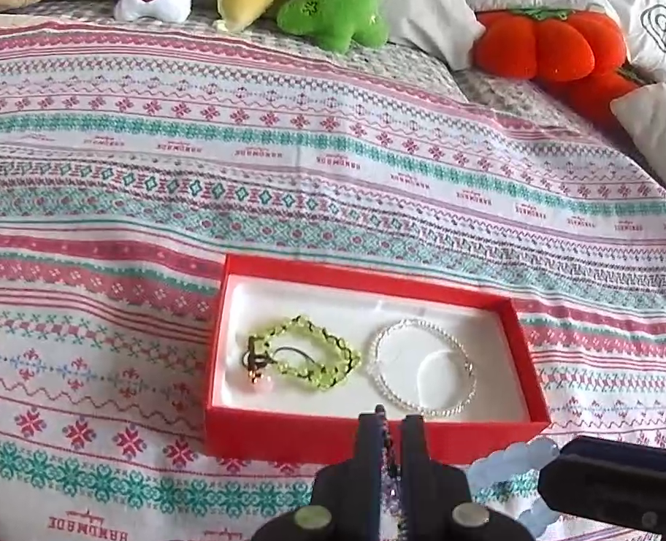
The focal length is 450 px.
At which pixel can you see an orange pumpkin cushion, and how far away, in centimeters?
(545, 44), 68.2 centimeters

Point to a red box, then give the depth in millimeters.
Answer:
[334,437], 199 millimeters

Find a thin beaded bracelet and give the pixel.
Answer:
(388, 485)

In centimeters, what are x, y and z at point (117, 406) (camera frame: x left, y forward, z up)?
(11.2, 20.4, -6.6)

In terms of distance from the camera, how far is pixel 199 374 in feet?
0.791

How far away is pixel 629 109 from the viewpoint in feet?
2.213

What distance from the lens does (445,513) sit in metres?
0.073

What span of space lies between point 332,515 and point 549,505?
0.080 meters

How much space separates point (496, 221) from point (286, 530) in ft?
1.315

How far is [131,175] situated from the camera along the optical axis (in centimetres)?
30.9

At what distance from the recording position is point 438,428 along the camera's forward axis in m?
0.197

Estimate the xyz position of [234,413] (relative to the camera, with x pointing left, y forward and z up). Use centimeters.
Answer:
(4.2, 17.7, -5.8)

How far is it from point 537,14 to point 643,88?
255 millimetres

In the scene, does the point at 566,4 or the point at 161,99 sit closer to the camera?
the point at 161,99

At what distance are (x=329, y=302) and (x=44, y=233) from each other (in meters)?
0.204

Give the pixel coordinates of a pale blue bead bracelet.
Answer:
(513, 461)

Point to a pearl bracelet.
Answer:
(423, 369)

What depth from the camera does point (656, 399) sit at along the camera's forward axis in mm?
315

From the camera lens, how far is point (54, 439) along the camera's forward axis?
181 mm

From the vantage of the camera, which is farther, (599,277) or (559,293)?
(599,277)

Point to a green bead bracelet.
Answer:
[304,354]

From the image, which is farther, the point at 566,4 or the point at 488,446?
the point at 566,4

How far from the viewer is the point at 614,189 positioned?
464mm
